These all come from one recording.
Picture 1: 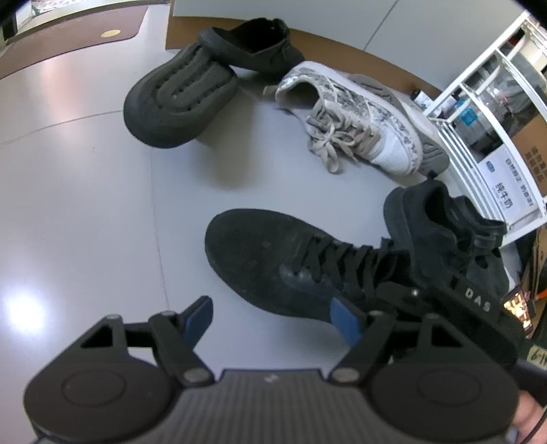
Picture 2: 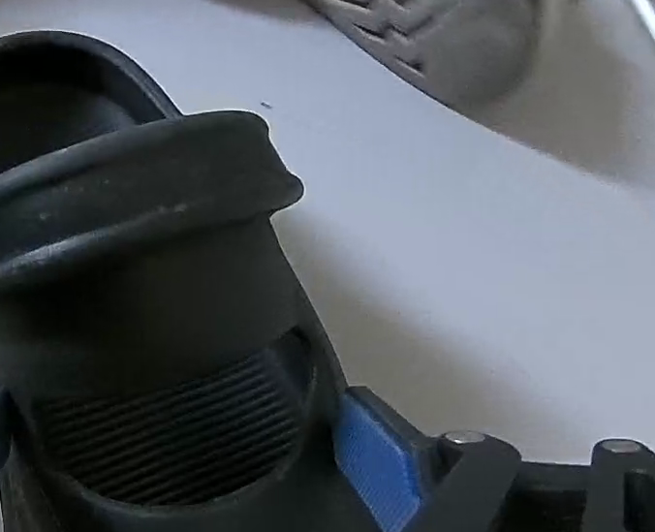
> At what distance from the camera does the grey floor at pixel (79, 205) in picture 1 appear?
Roughly 9.9 inches from the viewpoint.
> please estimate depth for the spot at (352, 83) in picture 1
14.5 inches.
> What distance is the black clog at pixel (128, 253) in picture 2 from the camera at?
4.2 inches from the camera.
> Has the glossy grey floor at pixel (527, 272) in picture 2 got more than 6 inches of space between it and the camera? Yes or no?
yes
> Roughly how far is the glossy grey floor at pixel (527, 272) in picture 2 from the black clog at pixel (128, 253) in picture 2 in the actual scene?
Roughly 9.1 inches.
